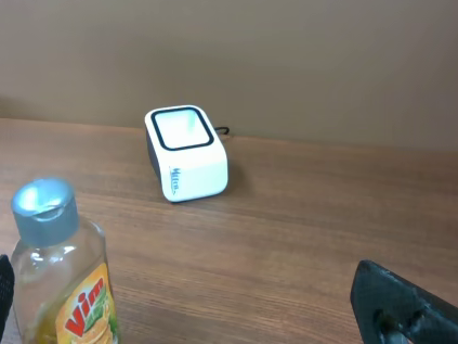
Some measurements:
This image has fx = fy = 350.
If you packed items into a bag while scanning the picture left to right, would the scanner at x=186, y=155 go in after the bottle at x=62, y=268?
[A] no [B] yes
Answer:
[B]
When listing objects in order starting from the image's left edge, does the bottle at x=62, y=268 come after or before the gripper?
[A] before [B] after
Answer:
[A]
